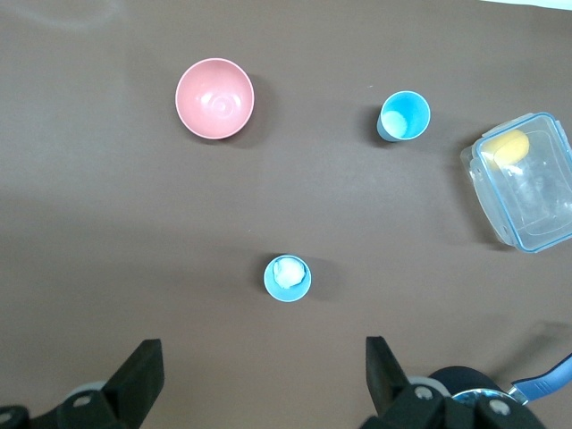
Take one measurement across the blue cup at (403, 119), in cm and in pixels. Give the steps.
Actual size ≈ 8.3 cm
Opposite edges: (403, 91), (403, 139)
Size in the image = 139 − 91 = 48 px
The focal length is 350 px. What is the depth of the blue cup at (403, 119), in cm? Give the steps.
Distance = focal length × actual size / size in the image = 350 × 8.3 / 48 = 60.5 cm
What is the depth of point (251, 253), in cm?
63.8
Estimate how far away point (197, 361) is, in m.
0.656
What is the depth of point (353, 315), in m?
0.636
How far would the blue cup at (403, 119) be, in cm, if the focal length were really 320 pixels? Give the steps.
Distance = focal length × actual size / size in the image = 320 × 8.3 / 48 = 55.3 cm
